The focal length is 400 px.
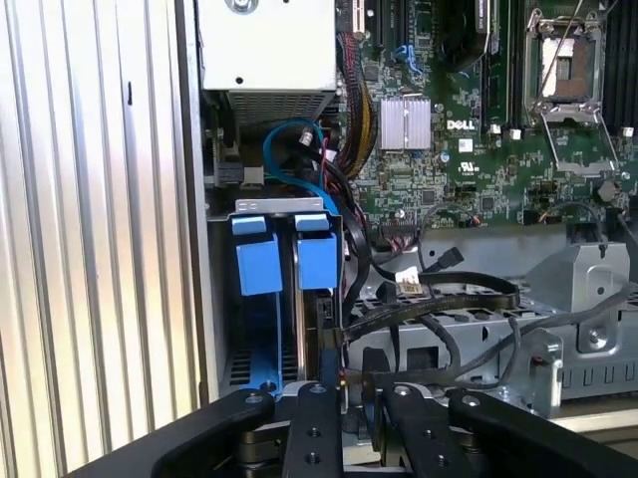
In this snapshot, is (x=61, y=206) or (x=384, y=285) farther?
(x=61, y=206)

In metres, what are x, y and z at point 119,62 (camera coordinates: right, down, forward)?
(-0.165, -0.149, 0.321)

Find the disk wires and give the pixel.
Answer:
(439, 297)

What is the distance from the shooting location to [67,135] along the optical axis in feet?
1.05

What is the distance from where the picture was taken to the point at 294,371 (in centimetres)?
24.3

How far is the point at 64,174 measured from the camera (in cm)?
32.2

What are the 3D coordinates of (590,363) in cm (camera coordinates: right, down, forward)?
(21.1, 9.4, 30.4)

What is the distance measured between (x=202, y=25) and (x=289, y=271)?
0.412 ft

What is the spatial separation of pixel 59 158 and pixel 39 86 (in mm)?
58

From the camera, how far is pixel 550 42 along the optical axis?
34.9 centimetres

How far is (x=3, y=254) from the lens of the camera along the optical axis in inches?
12.61

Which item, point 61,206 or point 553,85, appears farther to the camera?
point 553,85

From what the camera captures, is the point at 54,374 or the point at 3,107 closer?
the point at 3,107

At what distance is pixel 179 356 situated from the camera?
1.170ft

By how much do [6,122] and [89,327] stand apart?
17.8 cm

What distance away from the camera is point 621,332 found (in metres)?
0.30

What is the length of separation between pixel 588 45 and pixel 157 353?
481 millimetres

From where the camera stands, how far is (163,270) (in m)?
0.34
